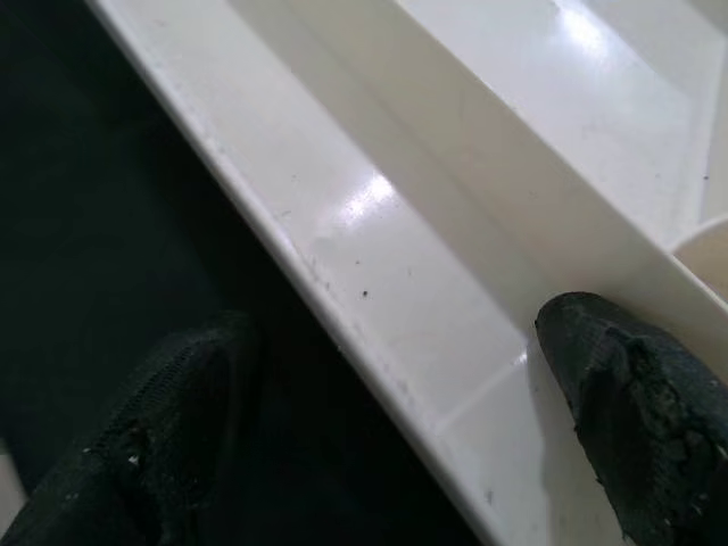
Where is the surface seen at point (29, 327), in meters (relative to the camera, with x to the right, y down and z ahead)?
(-0.076, 0.012, 0.104)

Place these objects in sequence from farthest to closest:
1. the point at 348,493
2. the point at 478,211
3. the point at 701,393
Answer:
the point at 478,211
the point at 348,493
the point at 701,393

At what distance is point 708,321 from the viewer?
8.0 cm

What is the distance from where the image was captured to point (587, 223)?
0.098 metres

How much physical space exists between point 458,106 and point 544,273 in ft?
0.154

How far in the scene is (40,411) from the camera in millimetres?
96

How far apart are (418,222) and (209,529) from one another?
0.083 meters

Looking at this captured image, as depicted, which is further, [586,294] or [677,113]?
[677,113]

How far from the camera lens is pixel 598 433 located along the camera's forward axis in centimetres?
7.7

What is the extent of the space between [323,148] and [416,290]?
50 millimetres

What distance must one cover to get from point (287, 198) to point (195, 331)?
52mm

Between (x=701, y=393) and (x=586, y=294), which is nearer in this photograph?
(x=701, y=393)

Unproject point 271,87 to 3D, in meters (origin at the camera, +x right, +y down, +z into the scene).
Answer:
(-0.029, -0.057, 0.140)

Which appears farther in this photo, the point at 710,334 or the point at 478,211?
the point at 478,211

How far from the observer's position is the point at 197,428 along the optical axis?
0.074m

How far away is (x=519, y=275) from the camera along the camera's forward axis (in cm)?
11.7

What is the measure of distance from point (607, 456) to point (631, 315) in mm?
24

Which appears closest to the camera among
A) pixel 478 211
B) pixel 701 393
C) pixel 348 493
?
pixel 701 393

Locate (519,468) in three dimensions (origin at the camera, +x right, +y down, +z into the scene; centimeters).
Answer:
(3.2, 4.0, 9.6)

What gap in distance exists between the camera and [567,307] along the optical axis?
0.092 m

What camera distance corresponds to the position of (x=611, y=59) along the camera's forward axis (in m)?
0.166

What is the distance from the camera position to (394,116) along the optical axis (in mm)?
137

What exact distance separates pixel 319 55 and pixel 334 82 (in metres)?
0.012
